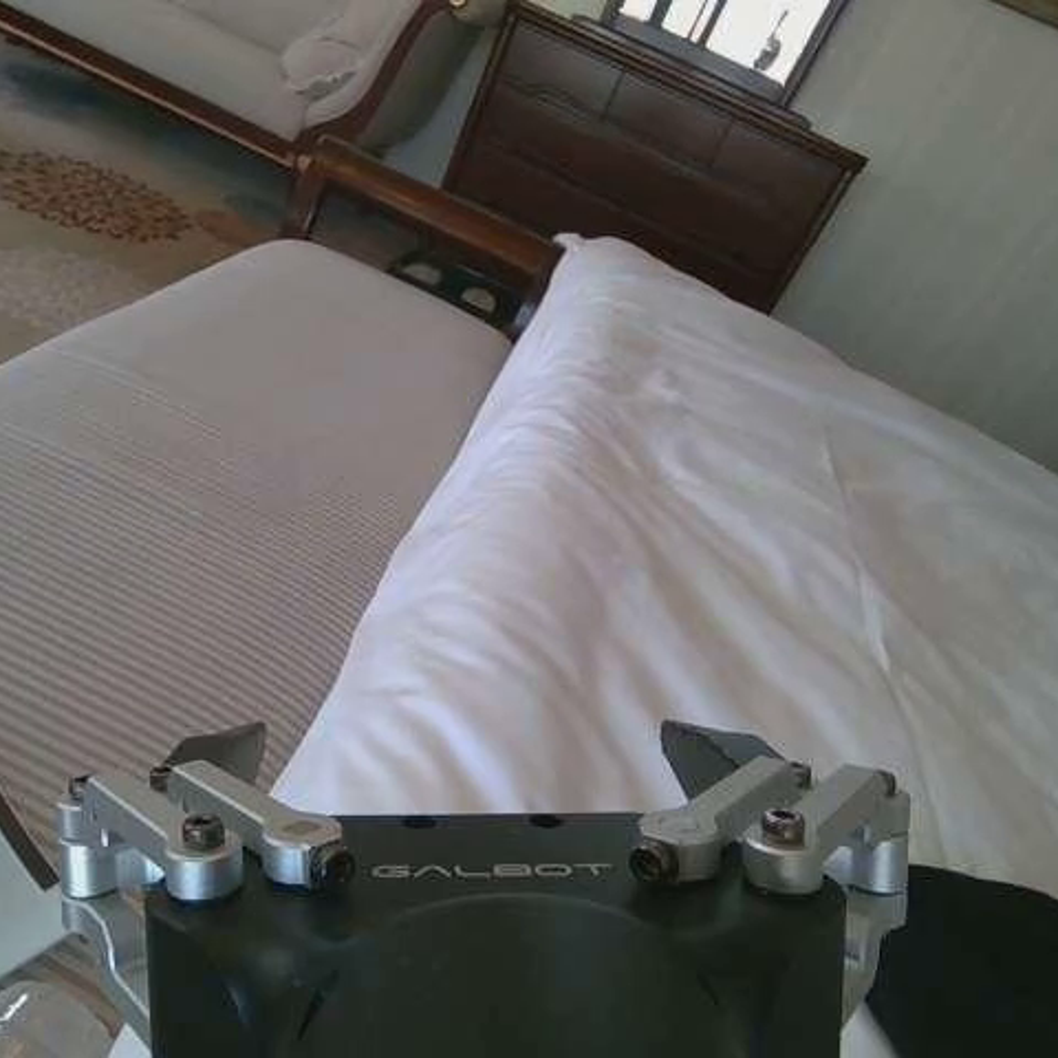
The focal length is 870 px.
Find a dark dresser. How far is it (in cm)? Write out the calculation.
Position in the image: (598, 133)
Edges: (480, 90), (817, 234)
Span in the image = sqrt((817 - 480)^2 + (234 - 90)^2) = 366 px
Real span: about 113.3 cm
Depth = focal length * real span / span in the image = 870 * 113.3 / 366 = 269.3 cm
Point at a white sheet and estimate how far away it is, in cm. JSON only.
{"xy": [695, 523], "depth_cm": 72.8}
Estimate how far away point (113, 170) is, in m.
2.676
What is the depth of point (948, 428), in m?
1.281
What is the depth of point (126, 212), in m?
2.447
